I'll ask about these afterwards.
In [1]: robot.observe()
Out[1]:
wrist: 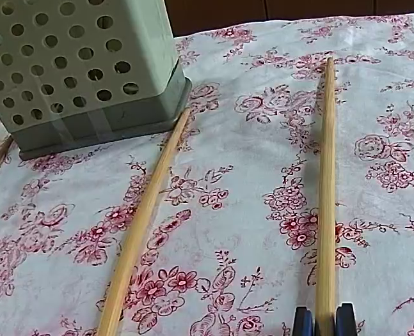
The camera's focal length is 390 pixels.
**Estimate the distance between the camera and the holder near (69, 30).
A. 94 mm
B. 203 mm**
B.

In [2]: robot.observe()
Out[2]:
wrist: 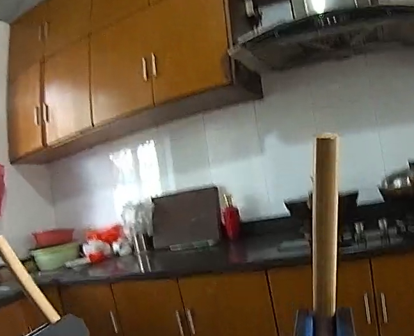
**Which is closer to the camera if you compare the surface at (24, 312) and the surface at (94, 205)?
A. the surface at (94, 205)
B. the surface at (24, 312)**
B.

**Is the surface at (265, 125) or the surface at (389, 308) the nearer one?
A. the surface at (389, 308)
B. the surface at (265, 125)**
A.

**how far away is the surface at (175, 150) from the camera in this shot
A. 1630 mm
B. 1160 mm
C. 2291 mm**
C.

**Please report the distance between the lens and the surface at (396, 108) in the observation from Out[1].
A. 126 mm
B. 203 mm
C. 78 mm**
B.

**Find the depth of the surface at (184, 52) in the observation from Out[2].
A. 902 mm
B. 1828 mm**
B.

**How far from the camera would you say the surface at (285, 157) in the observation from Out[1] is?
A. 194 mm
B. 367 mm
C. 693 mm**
A.

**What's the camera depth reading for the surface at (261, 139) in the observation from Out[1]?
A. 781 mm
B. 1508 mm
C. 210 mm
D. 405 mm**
C.

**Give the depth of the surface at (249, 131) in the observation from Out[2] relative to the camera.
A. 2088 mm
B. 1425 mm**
A.

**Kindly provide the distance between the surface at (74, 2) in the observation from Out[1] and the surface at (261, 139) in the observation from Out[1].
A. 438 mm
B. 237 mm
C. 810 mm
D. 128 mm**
D.

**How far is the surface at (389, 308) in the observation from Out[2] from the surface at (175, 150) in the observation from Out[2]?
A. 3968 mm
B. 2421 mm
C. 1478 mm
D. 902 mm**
C.

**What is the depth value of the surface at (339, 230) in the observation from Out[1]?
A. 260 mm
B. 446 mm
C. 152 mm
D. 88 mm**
C.

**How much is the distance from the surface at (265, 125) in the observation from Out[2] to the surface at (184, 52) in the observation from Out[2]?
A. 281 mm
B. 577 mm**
B.

